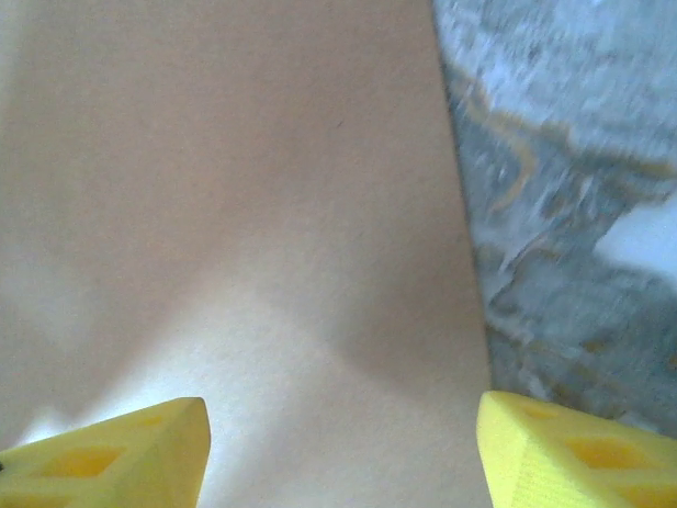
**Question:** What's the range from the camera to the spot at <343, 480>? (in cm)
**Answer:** 11.8 cm.

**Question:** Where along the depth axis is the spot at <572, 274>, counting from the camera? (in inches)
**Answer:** 3.3 in.

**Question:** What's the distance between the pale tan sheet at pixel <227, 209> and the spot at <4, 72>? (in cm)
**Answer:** 12.2 cm.

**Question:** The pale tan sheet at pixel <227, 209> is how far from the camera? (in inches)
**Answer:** 4.8 in.

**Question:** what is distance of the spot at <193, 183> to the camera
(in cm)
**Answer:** 12.8 cm.

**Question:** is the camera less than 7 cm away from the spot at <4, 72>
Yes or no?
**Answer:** No.

